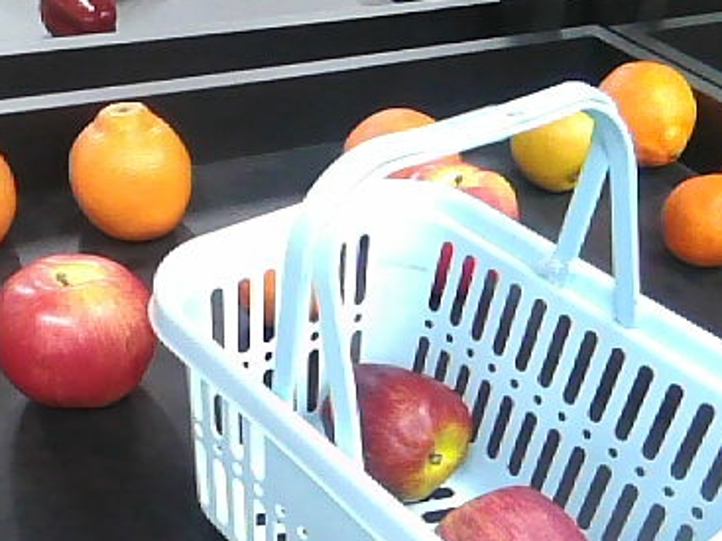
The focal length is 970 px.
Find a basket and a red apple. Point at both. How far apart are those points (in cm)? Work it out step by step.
Basket: at (583, 390), depth ≈ 49.1 cm
Red apple: at (71, 331), depth ≈ 54.0 cm
Gap in the image plane ≈ 27.3 cm
Depth gap = 54.0 - 49.1 = 4.9 cm
Total distance = √(gap in the image plane² + depth gap²) = √(27.3² + 4.9²) = 27.7 cm
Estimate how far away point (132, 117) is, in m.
0.700
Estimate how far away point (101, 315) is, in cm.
54.6
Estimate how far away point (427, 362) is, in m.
0.572
